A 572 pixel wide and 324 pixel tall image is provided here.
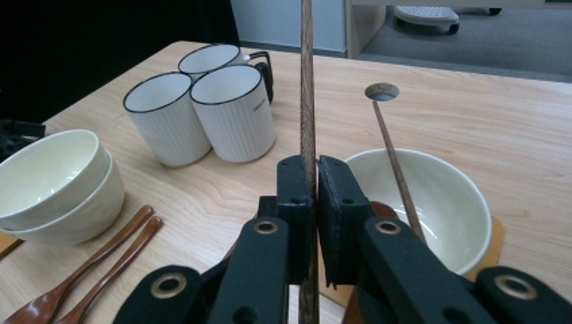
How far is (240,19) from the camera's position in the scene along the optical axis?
6.126 feet

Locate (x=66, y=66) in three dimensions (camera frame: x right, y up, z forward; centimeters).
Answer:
(-92.9, 40.4, 123.7)

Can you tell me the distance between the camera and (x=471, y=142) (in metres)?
0.338

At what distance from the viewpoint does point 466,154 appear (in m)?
0.328

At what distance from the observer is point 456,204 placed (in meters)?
0.232

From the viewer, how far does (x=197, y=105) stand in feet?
1.057

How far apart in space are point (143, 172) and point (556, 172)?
47.8 cm

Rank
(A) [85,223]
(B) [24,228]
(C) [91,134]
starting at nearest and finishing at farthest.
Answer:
(B) [24,228] < (A) [85,223] < (C) [91,134]

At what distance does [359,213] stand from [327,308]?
195 mm

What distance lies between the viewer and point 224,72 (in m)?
0.369

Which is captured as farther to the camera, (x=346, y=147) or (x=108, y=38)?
(x=108, y=38)

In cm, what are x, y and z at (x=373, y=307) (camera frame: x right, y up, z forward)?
(2.0, -3.3, 6.7)

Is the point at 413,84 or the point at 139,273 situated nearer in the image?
the point at 139,273

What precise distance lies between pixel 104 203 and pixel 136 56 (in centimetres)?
142.9

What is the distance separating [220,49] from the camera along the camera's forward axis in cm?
42.8

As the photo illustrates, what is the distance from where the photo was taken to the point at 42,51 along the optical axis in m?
1.160

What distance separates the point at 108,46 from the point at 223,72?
51.62 inches

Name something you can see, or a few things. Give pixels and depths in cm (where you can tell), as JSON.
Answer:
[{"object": "dark wooden chopstick", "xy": [308, 81]}, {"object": "white bowl", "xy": [439, 203], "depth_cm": 24.9}]
